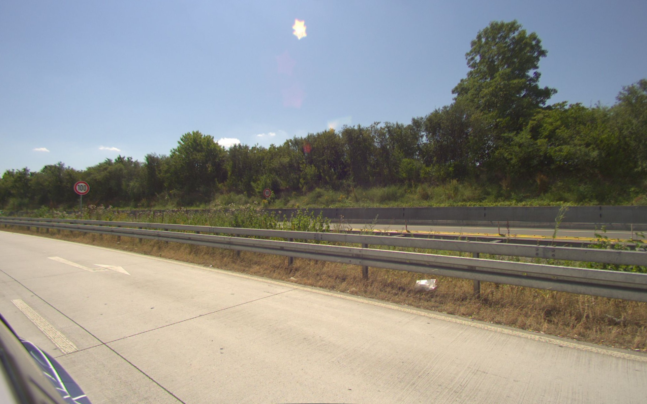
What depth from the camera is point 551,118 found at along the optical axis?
22.5 meters

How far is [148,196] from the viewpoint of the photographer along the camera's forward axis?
4513 centimetres

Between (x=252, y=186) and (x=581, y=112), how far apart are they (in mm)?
26015

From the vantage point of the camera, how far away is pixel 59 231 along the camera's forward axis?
1898cm

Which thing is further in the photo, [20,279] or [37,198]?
[37,198]

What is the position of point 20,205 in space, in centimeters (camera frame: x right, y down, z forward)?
(-5873, 80, 6624)

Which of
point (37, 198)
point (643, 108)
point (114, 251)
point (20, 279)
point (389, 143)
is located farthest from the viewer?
point (37, 198)

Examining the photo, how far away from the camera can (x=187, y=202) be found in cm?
3854

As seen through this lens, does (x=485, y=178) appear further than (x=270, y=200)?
No

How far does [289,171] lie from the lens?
31591 mm

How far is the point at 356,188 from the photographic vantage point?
2697 cm

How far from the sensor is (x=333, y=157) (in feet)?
97.7

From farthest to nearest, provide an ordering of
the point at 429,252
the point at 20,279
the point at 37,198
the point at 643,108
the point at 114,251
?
1. the point at 37,198
2. the point at 643,108
3. the point at 114,251
4. the point at 20,279
5. the point at 429,252

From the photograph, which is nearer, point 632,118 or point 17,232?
point 632,118

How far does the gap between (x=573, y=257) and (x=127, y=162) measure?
54791 mm

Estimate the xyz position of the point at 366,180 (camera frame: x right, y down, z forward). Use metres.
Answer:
(3.75, -1.54, 26.46)

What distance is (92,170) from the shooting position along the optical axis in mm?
57208

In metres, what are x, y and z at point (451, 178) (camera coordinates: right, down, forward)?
(8.94, -1.45, 22.64)

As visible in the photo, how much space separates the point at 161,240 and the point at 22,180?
259 feet

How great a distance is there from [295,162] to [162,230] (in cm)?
2081

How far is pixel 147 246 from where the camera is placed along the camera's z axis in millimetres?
11423

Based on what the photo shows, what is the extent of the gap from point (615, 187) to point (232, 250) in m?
18.8

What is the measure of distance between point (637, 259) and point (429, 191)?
1903cm
